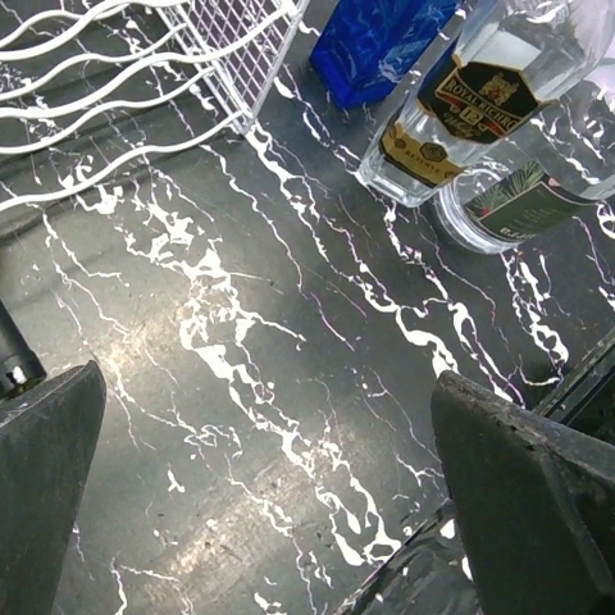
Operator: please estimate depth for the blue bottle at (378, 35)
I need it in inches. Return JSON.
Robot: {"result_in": 16.0}
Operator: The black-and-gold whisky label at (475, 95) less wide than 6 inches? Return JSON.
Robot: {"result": true}
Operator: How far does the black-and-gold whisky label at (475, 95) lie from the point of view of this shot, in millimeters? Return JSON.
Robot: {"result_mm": 340}
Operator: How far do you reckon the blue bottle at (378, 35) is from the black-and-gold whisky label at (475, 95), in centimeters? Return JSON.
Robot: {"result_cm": 10.7}
